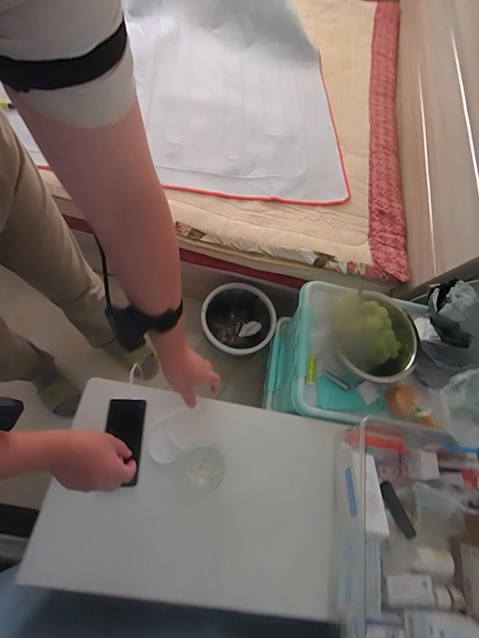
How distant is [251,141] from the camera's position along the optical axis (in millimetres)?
1083

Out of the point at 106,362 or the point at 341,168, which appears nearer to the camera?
the point at 341,168

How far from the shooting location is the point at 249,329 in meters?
1.107

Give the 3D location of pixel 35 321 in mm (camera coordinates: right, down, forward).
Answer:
(-765, 8, 1143)

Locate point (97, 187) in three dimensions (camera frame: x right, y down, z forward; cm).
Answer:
(-14.3, -13.2, 30.6)

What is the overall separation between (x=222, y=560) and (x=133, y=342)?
1.466 ft

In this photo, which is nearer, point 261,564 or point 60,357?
point 261,564

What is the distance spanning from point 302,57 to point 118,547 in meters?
1.752

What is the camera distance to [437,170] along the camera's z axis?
38.54 inches

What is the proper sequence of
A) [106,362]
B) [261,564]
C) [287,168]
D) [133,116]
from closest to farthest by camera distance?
[133,116] → [261,564] → [287,168] → [106,362]

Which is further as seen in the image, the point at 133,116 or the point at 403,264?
the point at 403,264

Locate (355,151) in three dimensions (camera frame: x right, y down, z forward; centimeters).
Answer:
(42.7, -62.0, 112.6)

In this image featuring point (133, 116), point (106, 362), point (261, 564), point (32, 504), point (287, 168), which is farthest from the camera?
point (106, 362)

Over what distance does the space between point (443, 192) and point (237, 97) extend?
81.7 centimetres

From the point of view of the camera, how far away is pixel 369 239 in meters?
0.961

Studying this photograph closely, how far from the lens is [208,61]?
1198 mm

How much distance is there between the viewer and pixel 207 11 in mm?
1283

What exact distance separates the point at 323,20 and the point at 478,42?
3.084 ft

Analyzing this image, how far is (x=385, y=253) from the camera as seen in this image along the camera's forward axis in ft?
3.015

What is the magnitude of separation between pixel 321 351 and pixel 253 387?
41.6 centimetres

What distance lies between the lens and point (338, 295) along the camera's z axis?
0.769 meters

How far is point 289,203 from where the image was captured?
39.56 inches

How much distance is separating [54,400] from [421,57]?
6.425ft
